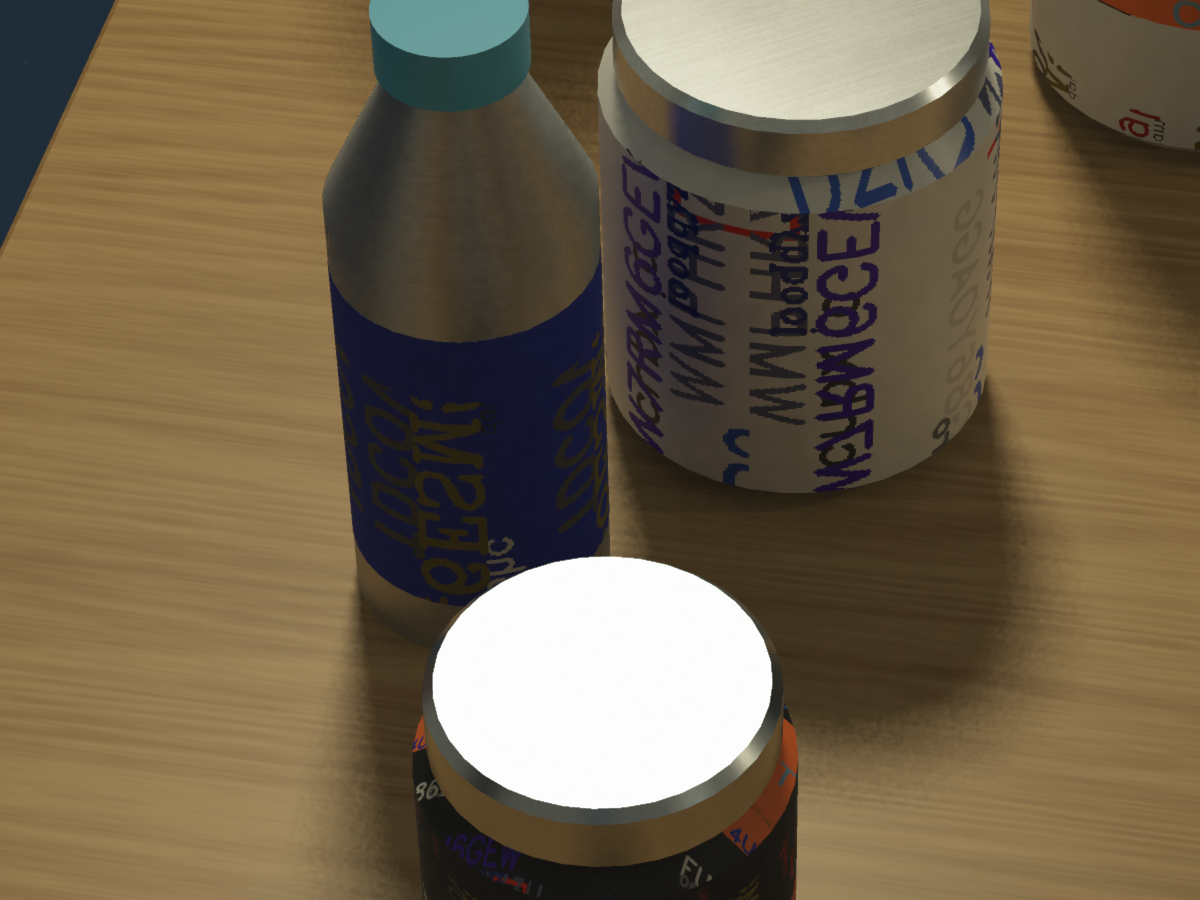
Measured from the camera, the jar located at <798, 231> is 820mm away.
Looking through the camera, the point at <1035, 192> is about 950mm away.
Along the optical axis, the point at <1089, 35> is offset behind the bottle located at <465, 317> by 162mm.
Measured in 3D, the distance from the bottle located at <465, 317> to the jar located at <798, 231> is 78mm.
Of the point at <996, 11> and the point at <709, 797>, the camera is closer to the point at <709, 797>.
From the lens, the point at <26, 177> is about 2257mm away.
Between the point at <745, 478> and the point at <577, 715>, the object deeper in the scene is the point at <745, 478>.
